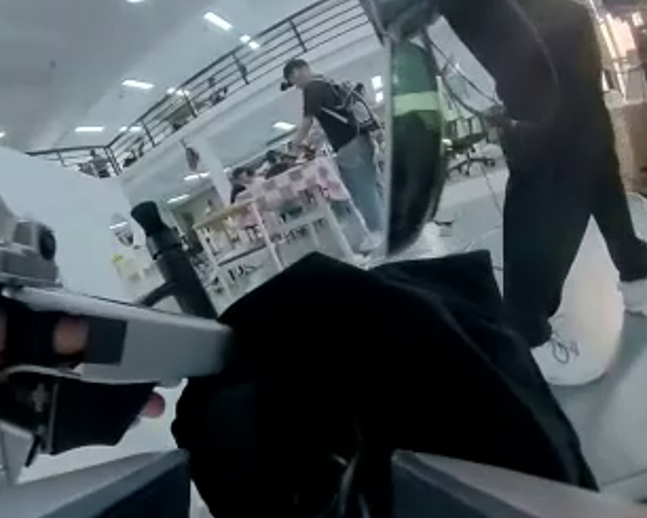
Q: quick q: pixel x=119, y=269 farther from cam than pixel x=140, y=51?
A: no
Q: How far does the camera sit from pixel x=81, y=347? [cm]
A: It's 10 centimeters away.
Q: Of pixel x=111, y=28 and pixel x=227, y=214, which has the smaller depth?
A: Pixel x=227, y=214 is closest.
Q: I want to know how far pixel x=34, y=81 is from the camera. [cm]
A: Looks like 483 centimeters.
Q: depth from camera for pixel x=155, y=79
[cm]
A: About 621 centimeters.
Q: Distance, pixel x=155, y=79 to pixel x=227, y=214? [cm]
A: Just about 671 centimeters.
